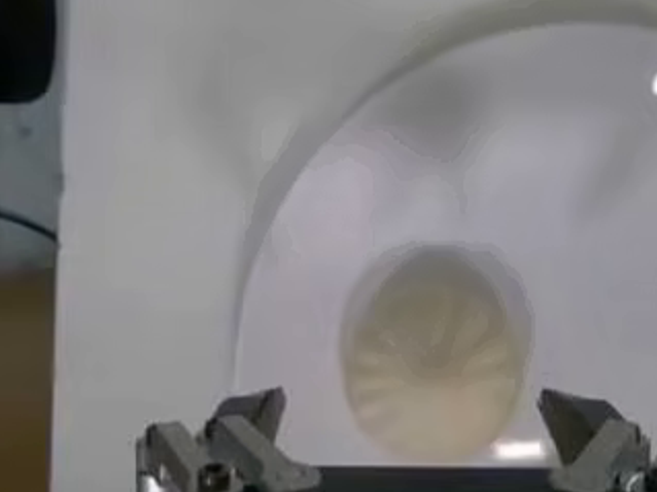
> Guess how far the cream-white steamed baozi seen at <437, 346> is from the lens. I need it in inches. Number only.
12.0
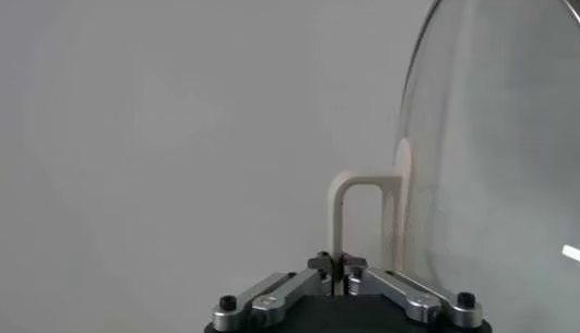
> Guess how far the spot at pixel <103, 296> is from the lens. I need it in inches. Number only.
23.4
